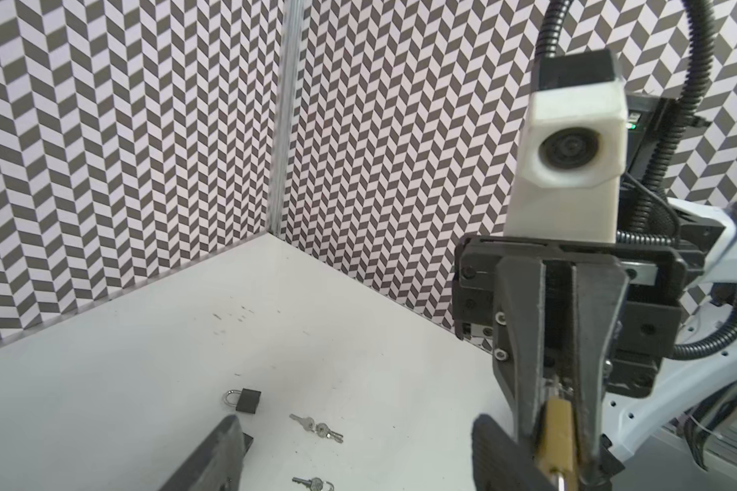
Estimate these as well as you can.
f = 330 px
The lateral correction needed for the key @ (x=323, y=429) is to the left.
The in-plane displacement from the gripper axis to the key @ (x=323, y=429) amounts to 41 millimeters to the left and 356 millimeters down.
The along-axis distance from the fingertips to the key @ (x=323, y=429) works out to 260 millimeters.
